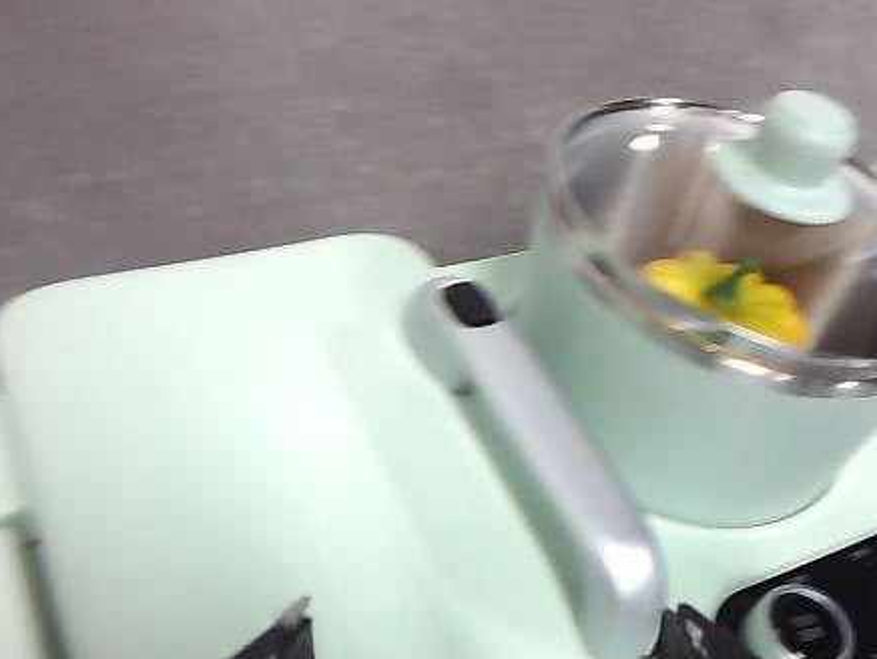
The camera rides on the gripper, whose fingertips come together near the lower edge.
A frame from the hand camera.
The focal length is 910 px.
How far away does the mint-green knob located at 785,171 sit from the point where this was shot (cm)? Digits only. 30.8
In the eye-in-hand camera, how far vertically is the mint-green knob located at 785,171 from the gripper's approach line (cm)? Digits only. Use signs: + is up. 4.1
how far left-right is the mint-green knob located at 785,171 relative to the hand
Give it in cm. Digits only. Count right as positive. 9.8
